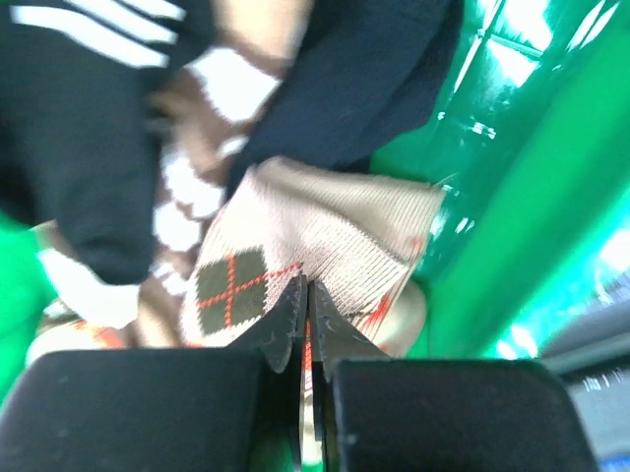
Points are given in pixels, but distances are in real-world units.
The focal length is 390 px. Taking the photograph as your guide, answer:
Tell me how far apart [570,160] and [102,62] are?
0.148 metres

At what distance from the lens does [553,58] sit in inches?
4.61

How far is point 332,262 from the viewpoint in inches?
5.63

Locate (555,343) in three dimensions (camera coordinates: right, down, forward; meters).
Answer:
(0.114, 0.050, 0.181)

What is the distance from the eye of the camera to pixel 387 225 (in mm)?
142

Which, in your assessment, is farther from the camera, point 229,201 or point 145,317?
point 145,317

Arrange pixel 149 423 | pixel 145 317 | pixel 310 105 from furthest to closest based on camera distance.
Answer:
pixel 145 317
pixel 310 105
pixel 149 423

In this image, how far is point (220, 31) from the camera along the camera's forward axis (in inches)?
4.64

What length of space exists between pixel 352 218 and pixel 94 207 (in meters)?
0.106

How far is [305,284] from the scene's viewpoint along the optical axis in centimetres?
13.9

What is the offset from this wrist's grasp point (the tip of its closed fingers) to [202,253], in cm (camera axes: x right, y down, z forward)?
(-4.4, -1.4, 0.4)

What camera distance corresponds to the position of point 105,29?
12.2cm

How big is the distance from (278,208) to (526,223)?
0.268ft

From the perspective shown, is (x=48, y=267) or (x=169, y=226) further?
(x=48, y=267)

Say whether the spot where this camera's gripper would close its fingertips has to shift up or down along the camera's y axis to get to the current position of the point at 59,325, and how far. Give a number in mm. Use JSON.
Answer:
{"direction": "down", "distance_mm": 35}

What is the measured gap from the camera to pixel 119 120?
0.135m

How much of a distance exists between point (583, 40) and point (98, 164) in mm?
169

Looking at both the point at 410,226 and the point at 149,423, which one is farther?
the point at 410,226

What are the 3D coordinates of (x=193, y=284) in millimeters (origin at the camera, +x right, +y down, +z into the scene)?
(-51, 19, 158)

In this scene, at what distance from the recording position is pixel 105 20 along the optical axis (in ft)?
0.397

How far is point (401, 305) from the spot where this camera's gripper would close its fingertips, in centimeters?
3.7

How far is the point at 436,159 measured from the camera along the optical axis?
0.143 m

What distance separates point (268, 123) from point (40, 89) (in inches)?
3.54

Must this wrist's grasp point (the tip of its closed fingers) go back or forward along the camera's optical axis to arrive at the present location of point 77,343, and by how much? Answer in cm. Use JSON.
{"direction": "forward", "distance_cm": 8.5}

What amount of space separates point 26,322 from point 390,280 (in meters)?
0.237

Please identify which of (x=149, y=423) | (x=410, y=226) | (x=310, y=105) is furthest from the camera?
(x=410, y=226)

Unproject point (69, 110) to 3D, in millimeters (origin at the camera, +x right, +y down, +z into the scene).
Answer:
(-91, -48, 140)
